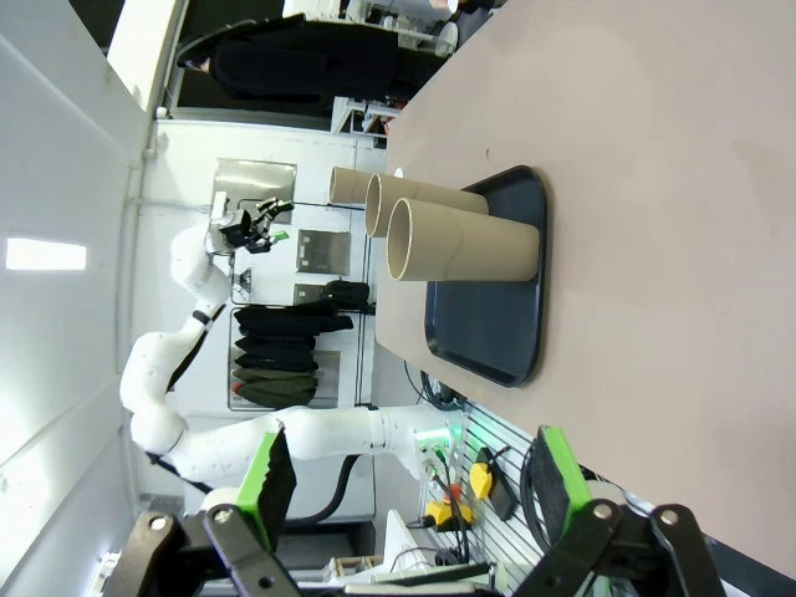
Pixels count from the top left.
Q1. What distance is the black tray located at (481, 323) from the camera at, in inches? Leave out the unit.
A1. 24

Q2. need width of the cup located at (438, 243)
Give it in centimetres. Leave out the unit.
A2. 7

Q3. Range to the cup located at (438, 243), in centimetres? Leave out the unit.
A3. 43

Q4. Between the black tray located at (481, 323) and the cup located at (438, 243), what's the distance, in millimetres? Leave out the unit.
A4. 215

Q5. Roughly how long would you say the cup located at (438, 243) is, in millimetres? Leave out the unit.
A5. 170

